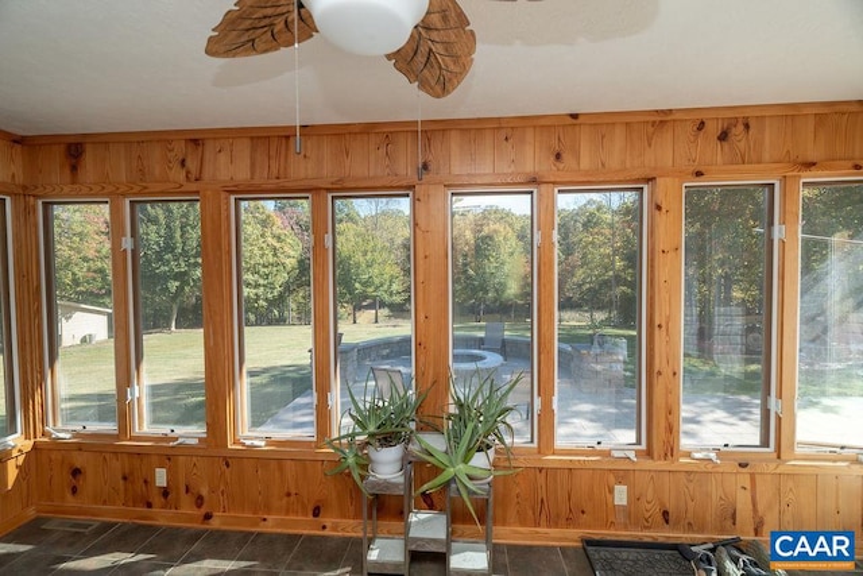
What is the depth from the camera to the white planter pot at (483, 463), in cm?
194.0
